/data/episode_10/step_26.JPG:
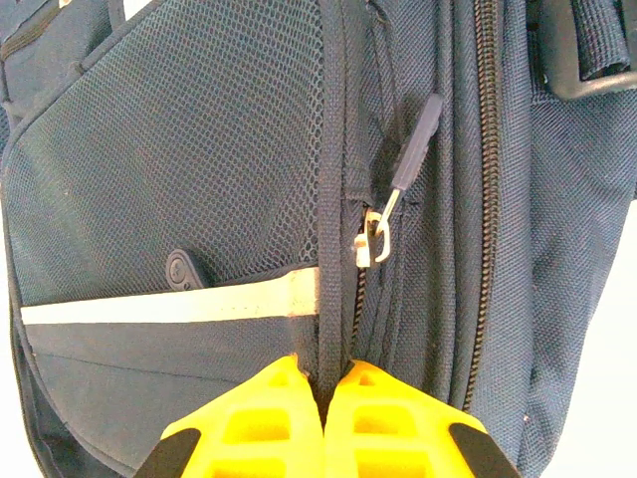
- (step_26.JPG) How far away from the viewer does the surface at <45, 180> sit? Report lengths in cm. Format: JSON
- {"estimate_cm": 17.8}
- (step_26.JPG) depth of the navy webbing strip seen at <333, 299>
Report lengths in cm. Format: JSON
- {"estimate_cm": 8.8}
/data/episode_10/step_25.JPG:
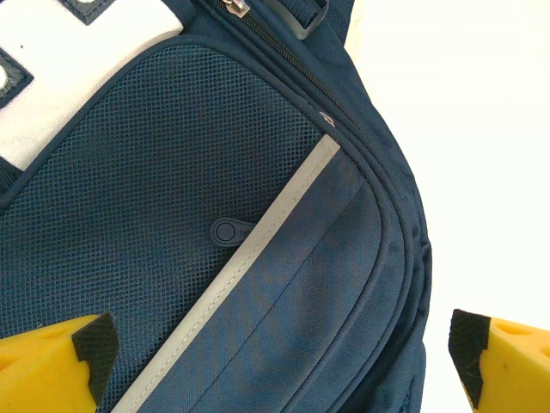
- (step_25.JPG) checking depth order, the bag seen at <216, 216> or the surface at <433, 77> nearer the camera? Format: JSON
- {"estimate": "bag seen at <216, 216>"}
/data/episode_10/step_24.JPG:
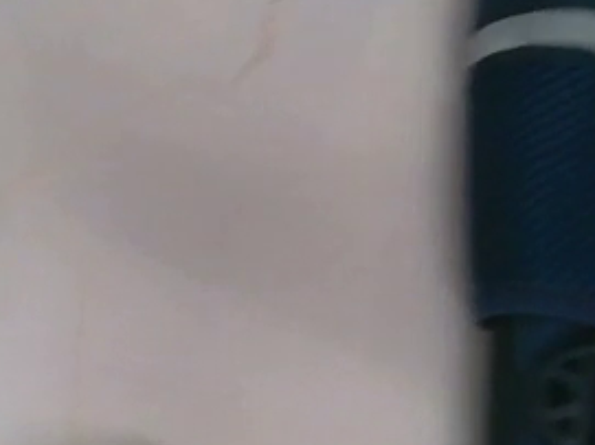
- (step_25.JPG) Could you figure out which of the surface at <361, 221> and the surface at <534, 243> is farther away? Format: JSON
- {"estimate": "surface at <534, 243>"}
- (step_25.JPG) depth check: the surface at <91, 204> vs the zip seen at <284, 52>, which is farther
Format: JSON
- {"estimate": "zip seen at <284, 52>"}
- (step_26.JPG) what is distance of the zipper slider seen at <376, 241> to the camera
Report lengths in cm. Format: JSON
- {"estimate_cm": 9.7}
